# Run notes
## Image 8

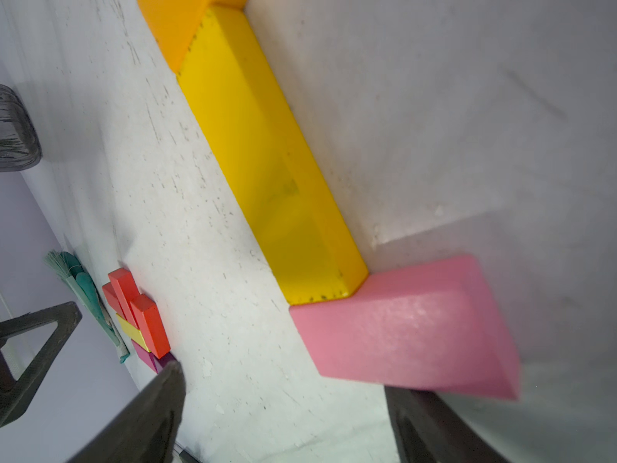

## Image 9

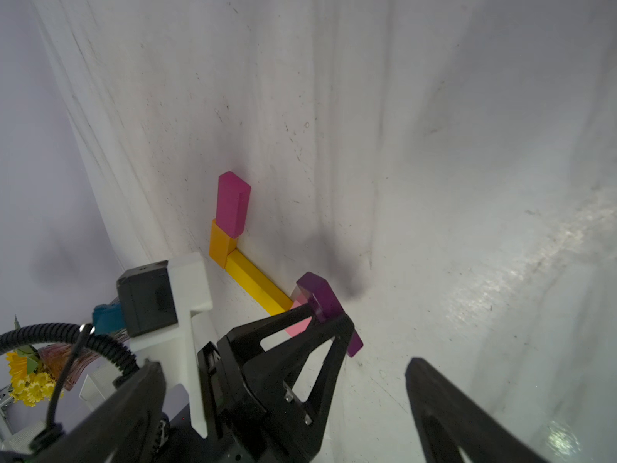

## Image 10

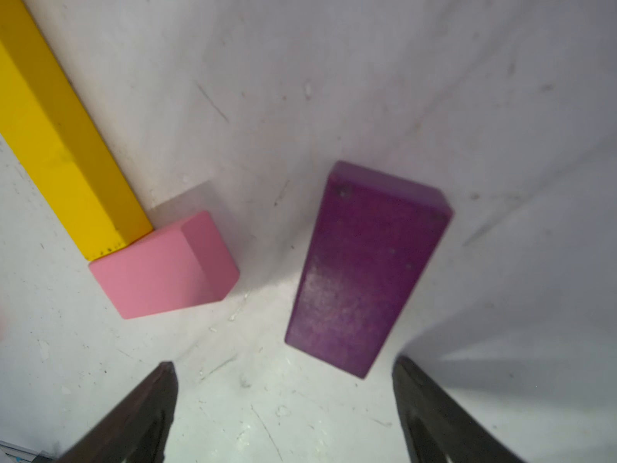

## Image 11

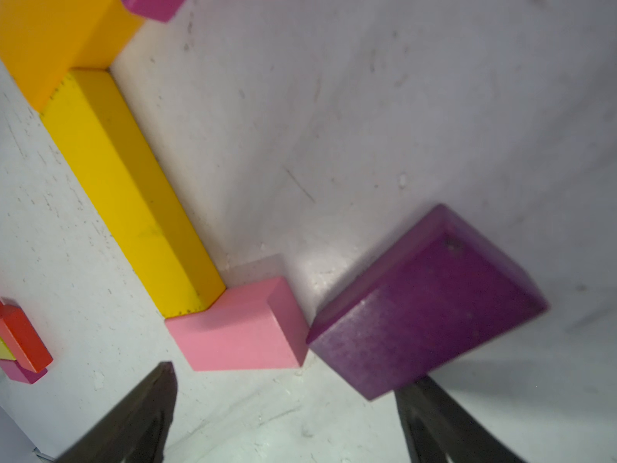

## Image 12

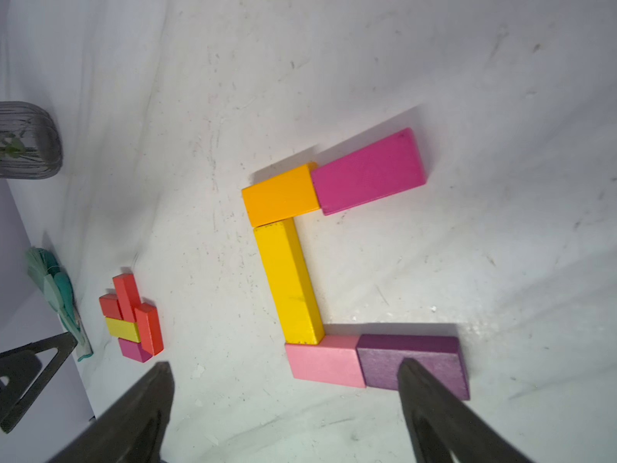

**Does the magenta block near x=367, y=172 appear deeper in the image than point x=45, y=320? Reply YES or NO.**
NO

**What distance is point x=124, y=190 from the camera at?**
29.7cm

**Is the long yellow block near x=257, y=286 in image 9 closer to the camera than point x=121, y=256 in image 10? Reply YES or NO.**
NO

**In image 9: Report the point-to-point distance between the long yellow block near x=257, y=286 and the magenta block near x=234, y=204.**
9.3cm

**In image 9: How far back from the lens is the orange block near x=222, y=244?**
28.4cm

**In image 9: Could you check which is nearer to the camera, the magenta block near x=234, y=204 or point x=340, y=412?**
The magenta block near x=234, y=204

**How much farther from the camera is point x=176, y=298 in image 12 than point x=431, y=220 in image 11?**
22.4cm

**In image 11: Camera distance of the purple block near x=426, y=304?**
7.2cm

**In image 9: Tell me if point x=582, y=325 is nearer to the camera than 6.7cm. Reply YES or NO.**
NO

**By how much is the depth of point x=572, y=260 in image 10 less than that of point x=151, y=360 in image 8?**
20.7cm

